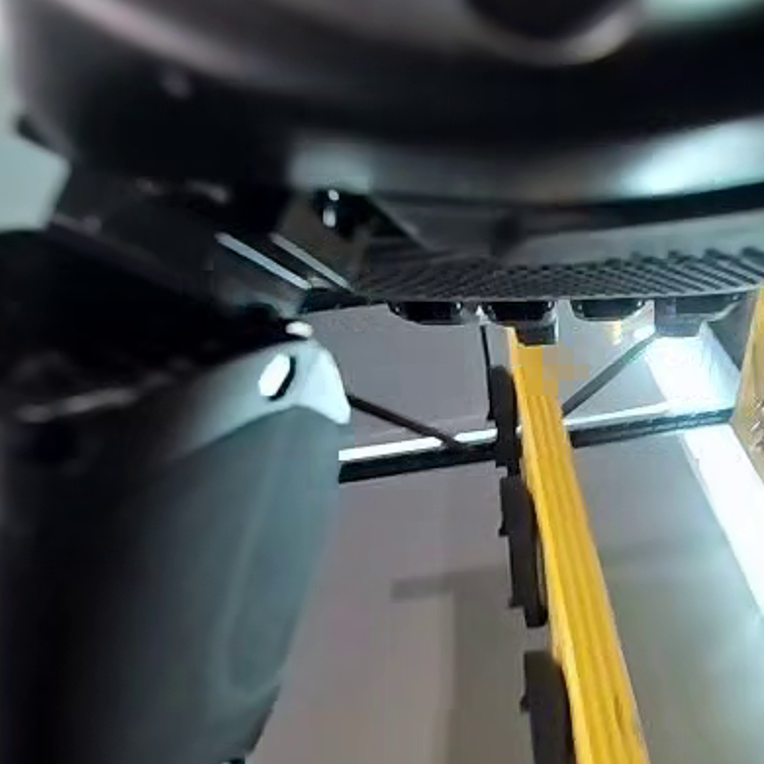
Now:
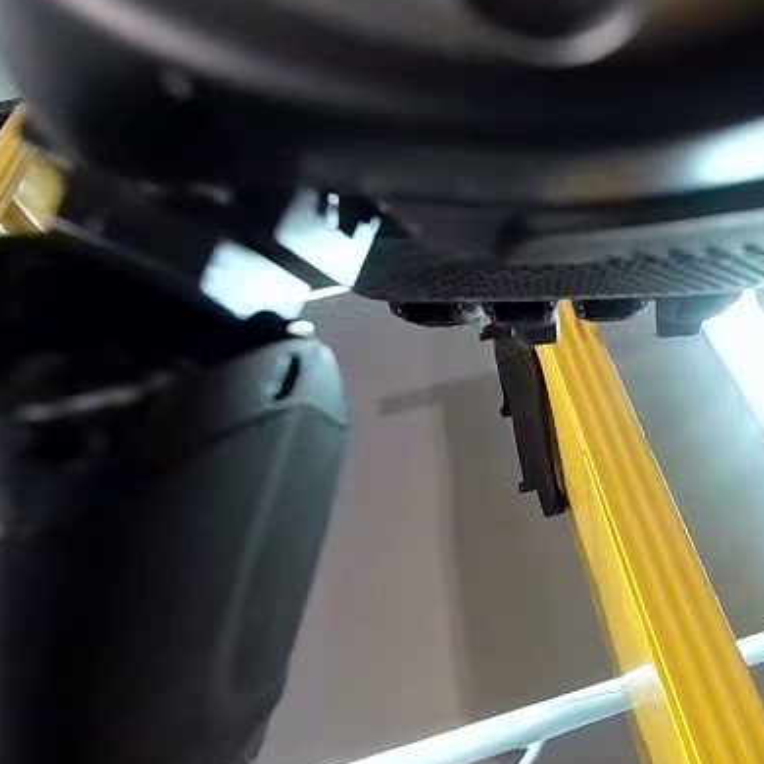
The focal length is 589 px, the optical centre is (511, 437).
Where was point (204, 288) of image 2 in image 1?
moved
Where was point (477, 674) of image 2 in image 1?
out of view
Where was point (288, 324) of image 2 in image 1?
on the gripper
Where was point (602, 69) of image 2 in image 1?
on the gripper
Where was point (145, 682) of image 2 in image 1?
on the gripper
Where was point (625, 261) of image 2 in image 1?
on the gripper
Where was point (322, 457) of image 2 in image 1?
on the gripper
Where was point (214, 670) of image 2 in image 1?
on the gripper
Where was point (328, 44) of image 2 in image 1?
on the gripper
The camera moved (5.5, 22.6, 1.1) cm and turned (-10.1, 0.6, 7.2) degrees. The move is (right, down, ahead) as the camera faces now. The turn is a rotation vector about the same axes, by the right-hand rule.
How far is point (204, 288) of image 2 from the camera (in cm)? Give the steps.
Match in image 1: it moved, so can't triangulate
Estimated depth ≈ 5.5 cm
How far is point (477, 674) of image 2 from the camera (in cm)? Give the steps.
Match in image 1: out of view, so can't triangulate
Estimated depth ≈ 106.2 cm
